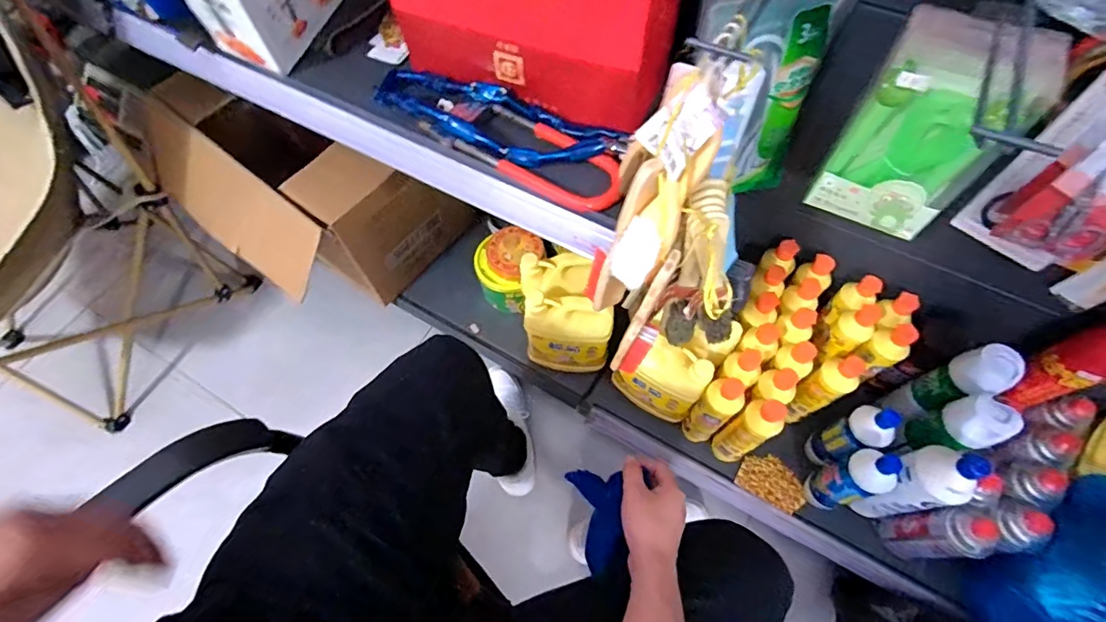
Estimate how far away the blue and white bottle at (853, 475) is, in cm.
73.7
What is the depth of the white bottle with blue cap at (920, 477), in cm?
69.9
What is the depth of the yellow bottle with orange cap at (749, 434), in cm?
76.4
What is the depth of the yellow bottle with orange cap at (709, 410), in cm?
78.0
